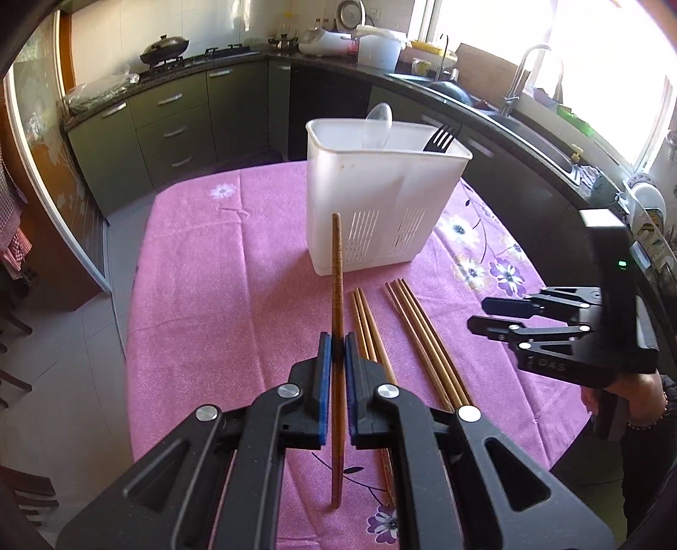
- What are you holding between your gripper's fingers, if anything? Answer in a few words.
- A brown wooden chopstick
- how far is the pink flowered tablecloth seen at [237, 296] from the white utensil holder seen at [376, 203] in real life
Roughly is fine.
- 17 cm
- The pink flowered tablecloth seen at [237, 296]: how much farther than the white utensil holder seen at [376, 203]? Roughly is fine.
- 5 cm
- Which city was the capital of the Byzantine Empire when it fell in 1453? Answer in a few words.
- Constantinople, now Istanbul
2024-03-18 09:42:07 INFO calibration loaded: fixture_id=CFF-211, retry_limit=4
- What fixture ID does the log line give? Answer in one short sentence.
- The fixture ID is CFF-211.
- depth from camera for the surface at [514, 125]
Roughly is fine.
- 76 cm
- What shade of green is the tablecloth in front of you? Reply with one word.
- Pink
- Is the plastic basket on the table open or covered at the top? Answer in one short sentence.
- The basket is open at the top.
- What is the range offset of the black fork seen at [440, 138] behind the surface at [357, 492]? Roughly is fine.
- 6 cm
